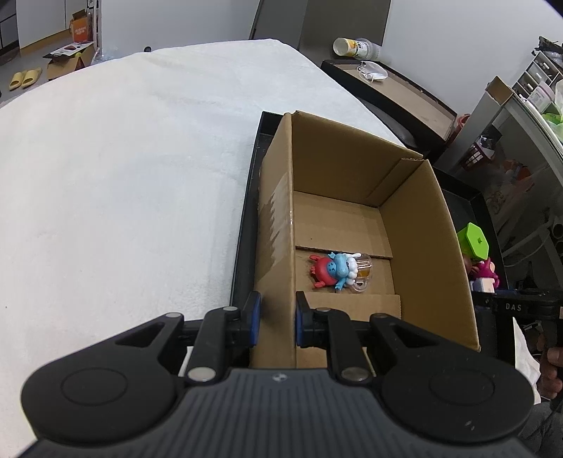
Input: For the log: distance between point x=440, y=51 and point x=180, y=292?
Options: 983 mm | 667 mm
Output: 983 mm
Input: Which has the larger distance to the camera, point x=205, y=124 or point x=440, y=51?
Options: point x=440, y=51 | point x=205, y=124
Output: point x=440, y=51
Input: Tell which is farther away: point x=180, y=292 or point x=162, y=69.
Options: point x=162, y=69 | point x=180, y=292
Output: point x=162, y=69
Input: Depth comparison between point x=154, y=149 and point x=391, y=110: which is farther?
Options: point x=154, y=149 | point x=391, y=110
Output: point x=391, y=110
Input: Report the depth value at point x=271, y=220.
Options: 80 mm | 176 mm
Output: 176 mm
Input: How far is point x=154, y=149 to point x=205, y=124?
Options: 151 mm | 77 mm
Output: 77 mm
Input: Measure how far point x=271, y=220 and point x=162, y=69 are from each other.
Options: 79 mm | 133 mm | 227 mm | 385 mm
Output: 385 mm
